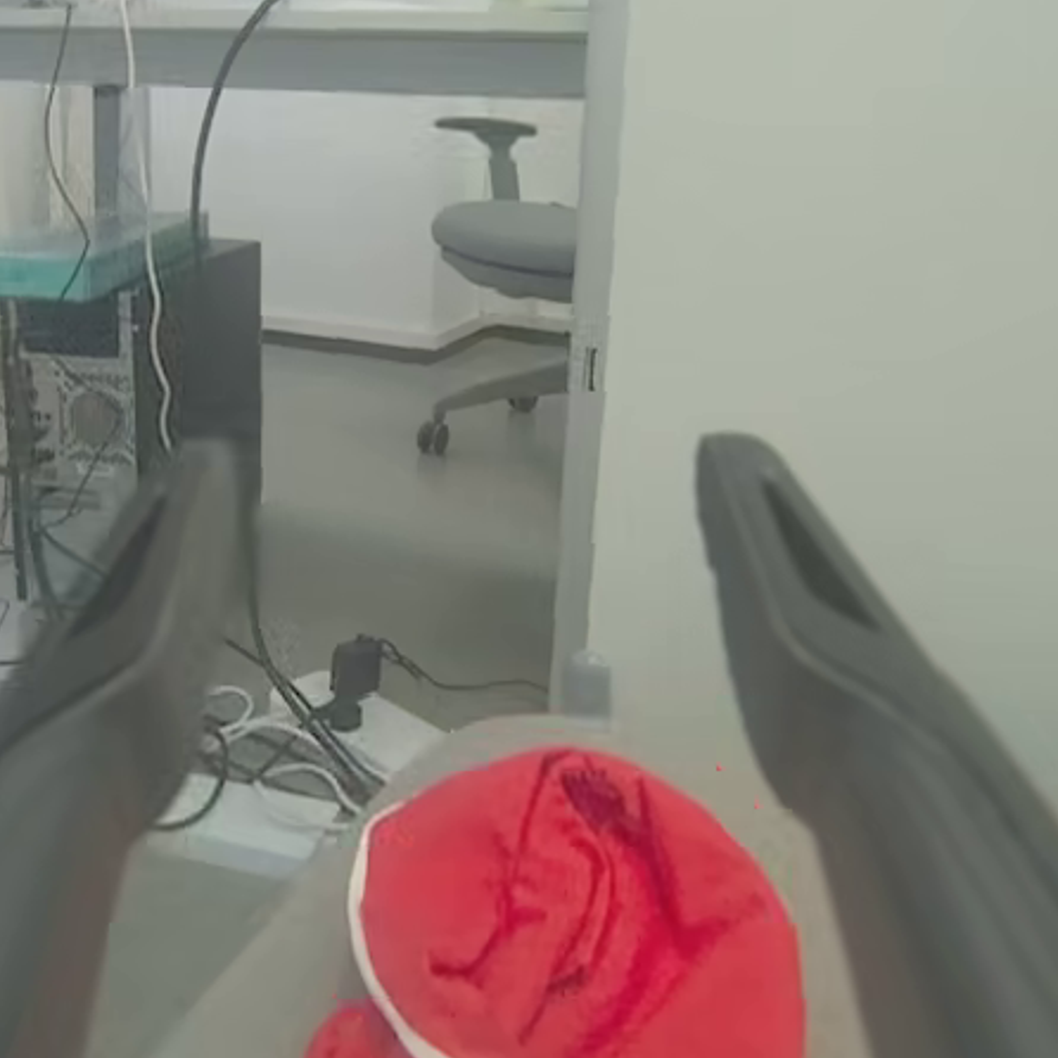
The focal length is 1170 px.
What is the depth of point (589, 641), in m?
1.00
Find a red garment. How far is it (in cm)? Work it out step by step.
Pixel: (568, 1049)
Edges: (359, 967), (798, 967)
Size in pixels = 798 - 359 = 439 px
True size ~ 14.7 cm
Distance = focal length * true size / size in pixels = 1170 * 14.7 / 439 = 39.2 cm
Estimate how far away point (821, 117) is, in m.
0.83
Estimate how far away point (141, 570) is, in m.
0.09
